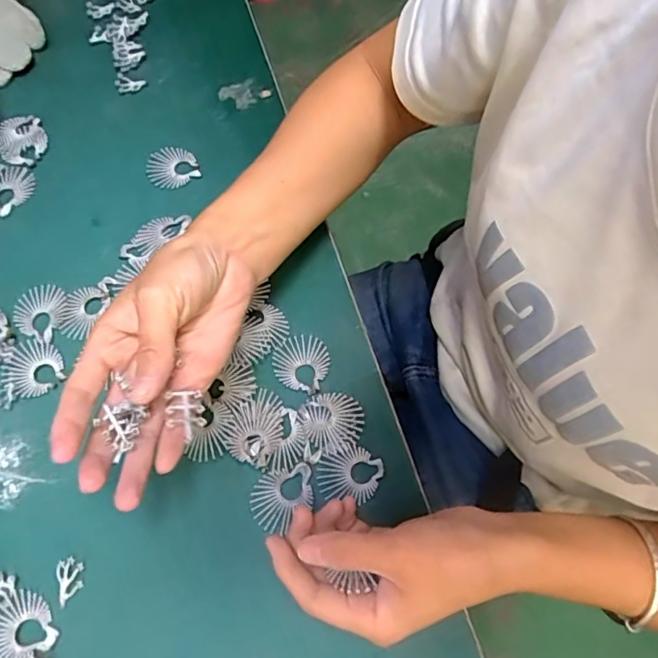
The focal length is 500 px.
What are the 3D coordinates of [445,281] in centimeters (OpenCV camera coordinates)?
(10.9, -4.4, 46.9)

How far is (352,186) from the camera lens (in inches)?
14.59

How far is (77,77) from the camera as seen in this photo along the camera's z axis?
470 mm

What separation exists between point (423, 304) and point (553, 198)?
0.862ft

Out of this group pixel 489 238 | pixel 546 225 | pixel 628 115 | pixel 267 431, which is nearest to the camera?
pixel 628 115

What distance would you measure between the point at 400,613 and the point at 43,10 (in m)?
0.603

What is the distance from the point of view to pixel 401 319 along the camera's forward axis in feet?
1.645

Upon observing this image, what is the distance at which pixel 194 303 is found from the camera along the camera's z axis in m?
0.266

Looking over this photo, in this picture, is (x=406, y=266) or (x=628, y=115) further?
(x=406, y=266)

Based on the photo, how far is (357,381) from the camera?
0.358m

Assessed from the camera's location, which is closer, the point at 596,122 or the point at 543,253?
the point at 596,122

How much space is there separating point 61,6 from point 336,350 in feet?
1.474

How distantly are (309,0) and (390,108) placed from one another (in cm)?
143.0

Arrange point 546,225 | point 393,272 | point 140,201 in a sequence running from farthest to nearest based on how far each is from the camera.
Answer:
point 393,272
point 140,201
point 546,225

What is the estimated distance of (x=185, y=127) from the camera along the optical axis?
0.437 metres

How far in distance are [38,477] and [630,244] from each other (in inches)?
14.85

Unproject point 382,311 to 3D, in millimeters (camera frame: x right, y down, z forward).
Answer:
(56, -18, 515)

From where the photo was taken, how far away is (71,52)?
474mm

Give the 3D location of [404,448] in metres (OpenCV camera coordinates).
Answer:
(0.052, 0.082, 0.343)

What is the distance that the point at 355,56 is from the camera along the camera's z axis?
14.54 inches

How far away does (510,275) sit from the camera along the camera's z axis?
10.90 inches

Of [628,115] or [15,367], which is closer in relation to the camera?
[628,115]

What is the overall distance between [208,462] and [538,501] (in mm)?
273
